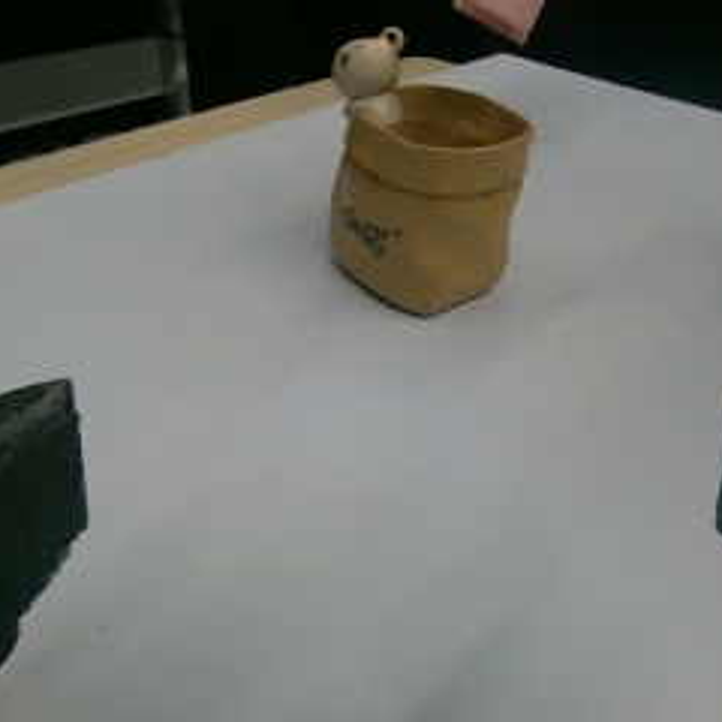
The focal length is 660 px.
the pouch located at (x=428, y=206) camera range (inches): 10
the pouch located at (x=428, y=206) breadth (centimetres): 8
